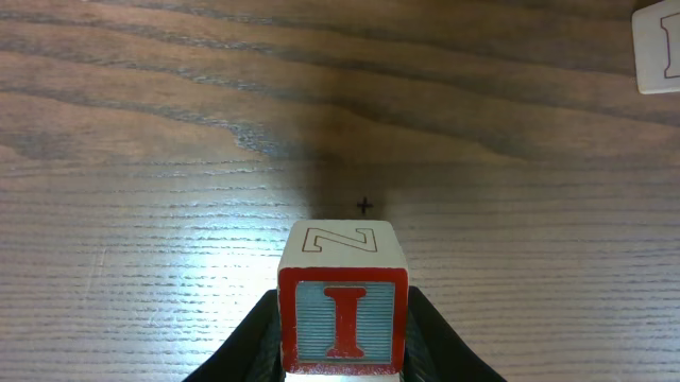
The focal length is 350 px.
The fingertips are 4.3 cm off the table.
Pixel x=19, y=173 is 0.0 cm above the table.
